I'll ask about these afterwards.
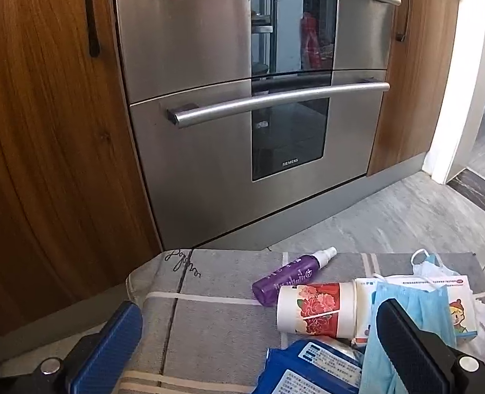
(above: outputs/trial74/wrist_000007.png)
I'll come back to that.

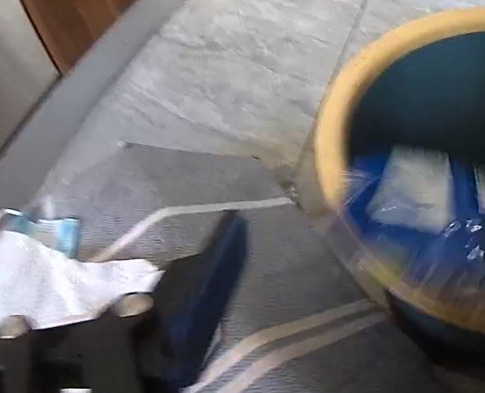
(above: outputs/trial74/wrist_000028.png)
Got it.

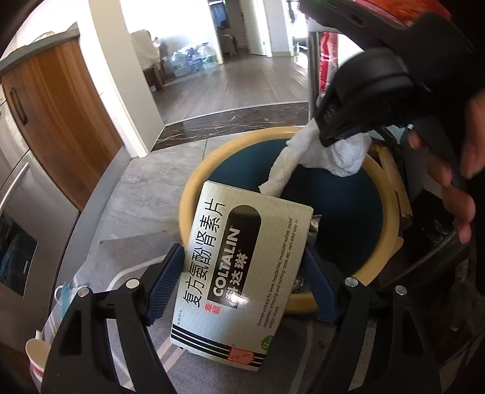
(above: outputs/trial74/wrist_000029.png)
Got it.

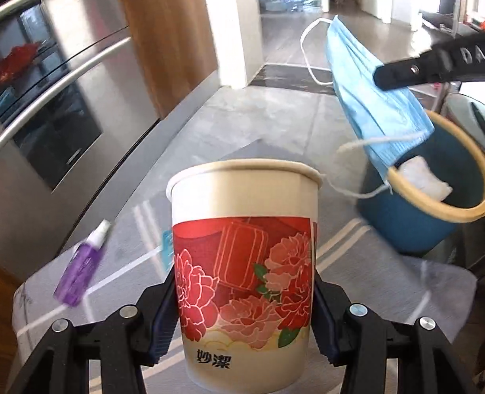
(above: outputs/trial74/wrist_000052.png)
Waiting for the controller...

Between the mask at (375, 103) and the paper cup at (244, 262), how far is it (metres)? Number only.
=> 0.145
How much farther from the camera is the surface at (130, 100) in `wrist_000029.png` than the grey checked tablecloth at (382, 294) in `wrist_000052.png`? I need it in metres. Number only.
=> 0.469
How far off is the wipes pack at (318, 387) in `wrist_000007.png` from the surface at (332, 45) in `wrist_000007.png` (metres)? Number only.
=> 0.552
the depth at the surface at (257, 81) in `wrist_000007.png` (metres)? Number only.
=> 0.459
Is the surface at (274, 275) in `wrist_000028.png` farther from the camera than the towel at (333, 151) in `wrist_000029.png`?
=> yep
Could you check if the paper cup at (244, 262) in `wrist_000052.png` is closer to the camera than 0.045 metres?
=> nope
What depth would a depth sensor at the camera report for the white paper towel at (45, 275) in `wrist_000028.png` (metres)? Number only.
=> 0.284
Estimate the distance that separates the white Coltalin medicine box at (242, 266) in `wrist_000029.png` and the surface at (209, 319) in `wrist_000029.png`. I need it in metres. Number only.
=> 0.039
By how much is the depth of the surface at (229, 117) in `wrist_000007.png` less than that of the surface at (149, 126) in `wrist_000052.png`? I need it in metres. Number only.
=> 0.193
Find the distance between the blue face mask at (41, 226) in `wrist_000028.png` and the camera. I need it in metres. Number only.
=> 0.323
